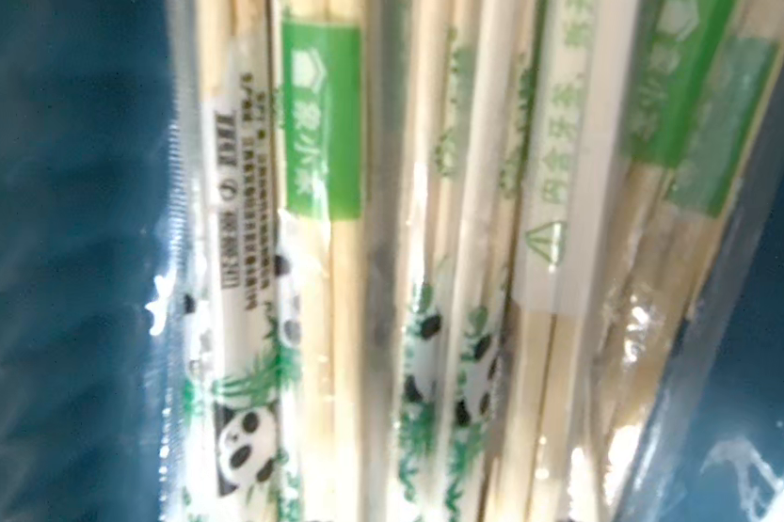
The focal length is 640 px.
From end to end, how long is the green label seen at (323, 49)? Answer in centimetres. About 2.7 centimetres.
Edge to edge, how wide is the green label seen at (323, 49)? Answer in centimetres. About 1.2 centimetres.
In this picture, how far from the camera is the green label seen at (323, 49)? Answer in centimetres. About 8.9 centimetres.
